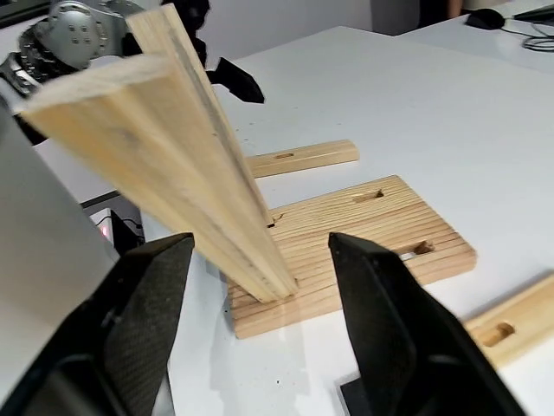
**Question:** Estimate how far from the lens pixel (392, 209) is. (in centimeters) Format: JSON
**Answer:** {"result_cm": 27.3}

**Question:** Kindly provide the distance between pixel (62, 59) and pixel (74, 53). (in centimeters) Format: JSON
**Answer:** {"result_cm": 1.5}

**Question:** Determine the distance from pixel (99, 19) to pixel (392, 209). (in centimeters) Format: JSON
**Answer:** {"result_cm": 36.6}

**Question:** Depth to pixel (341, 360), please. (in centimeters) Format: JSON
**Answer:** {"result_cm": 21.2}

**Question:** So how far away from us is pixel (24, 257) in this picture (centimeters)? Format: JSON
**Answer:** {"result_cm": 15.9}

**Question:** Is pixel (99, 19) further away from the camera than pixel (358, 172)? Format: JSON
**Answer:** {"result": false}

